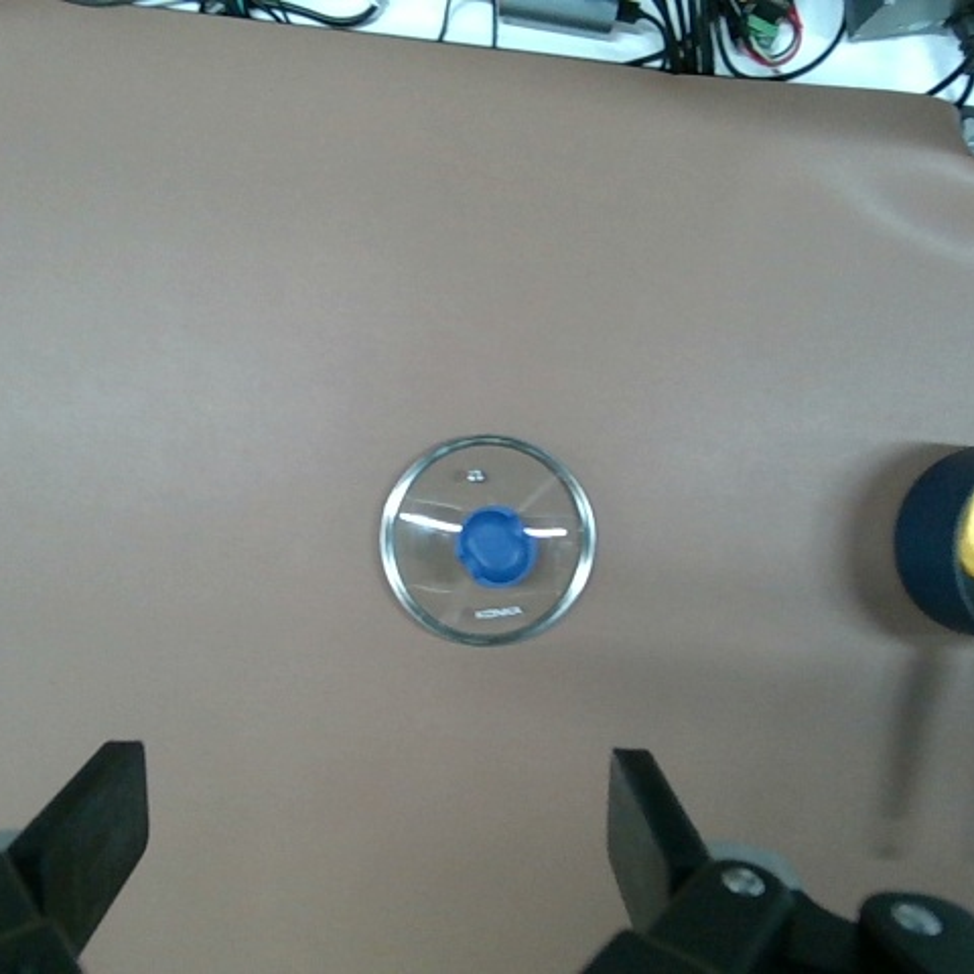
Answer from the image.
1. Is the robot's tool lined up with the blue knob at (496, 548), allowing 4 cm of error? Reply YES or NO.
NO
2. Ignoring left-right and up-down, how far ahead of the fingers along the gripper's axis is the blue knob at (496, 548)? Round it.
About 43 cm
